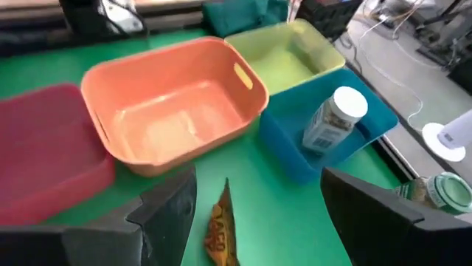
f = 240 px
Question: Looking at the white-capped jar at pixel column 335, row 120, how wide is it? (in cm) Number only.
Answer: 5.1

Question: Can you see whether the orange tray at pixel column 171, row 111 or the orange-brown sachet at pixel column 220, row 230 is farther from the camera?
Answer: orange tray

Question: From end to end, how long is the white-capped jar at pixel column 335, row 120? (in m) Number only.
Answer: 0.101

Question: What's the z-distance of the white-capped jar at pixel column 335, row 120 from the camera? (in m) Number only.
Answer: 0.296

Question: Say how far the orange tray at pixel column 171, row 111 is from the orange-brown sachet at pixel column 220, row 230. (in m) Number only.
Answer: 0.208

